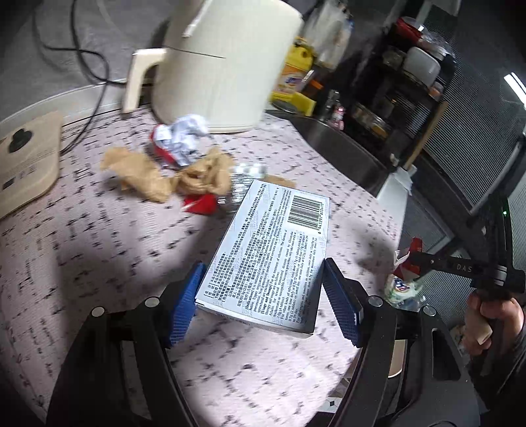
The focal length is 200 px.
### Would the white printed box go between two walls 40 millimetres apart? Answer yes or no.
no

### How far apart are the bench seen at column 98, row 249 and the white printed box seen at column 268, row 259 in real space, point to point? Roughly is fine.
154 millimetres

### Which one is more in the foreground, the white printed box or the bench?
the white printed box

